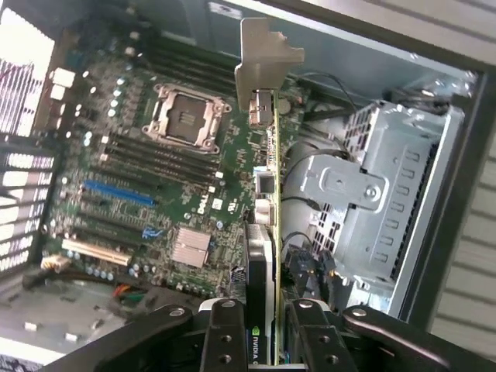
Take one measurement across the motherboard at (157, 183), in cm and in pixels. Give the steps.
Real span ≈ 29.4 cm
Opposite edges: (135, 276), (189, 54)
Apparent span = sqrt((189 - 135)^2 + (276 - 54)^2) = 228 px
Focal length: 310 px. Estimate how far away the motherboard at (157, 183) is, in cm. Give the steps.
Depth = focal length * real span / apparent span = 310 * 29.4 / 228 = 40.0 cm
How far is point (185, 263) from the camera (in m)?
0.39
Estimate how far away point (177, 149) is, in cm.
39.3
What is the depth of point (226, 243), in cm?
40.4
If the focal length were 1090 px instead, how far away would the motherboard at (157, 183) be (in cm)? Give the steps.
Depth = focal length * real span / apparent span = 1090 * 29.4 / 228 = 140.6 cm
